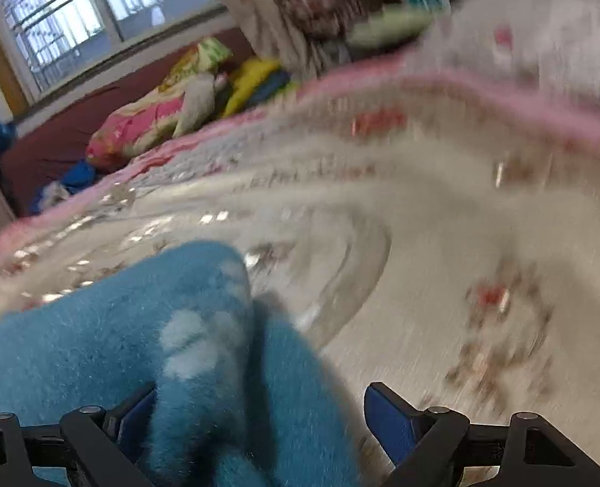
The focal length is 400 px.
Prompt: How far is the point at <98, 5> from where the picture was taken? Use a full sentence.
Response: The estimated depth of the point at <98, 5> from the camera is 6.2 ft.

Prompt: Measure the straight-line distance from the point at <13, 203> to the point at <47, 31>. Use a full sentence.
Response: The segment joining the point at <13, 203> and the point at <47, 31> has a length of 3.7 ft.

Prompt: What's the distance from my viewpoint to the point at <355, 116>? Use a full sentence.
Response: The z-distance from the camera to the point at <355, 116> is 2.1 ft.

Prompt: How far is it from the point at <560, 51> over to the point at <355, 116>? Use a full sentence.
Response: The 3D distance between the point at <560, 51> and the point at <355, 116> comes to 1.2 ft.

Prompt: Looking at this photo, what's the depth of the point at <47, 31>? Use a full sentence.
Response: The point at <47, 31> sits 6.3 ft from the camera.

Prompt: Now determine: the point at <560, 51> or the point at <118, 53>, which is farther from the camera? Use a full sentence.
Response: Measured from the camera, the farther of the point at <560, 51> and the point at <118, 53> is the point at <118, 53>.

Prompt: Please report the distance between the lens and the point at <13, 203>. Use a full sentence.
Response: The point at <13, 203> appears at a camera distance of 6.5 ft.

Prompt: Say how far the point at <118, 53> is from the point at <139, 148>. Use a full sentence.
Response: From the point at <118, 53> to the point at <139, 148> it is 2.8 ft.

